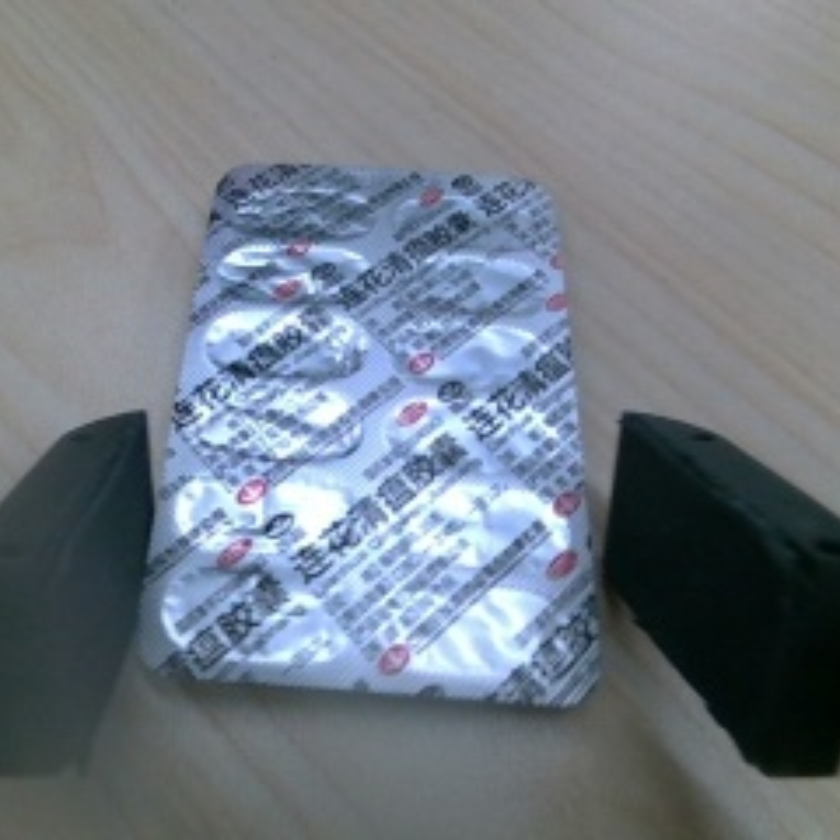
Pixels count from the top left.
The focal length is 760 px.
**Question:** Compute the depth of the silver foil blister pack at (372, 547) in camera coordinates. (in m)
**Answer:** About 0.098 m.

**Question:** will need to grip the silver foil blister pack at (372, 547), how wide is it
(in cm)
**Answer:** Somewhere near 4.9 cm.

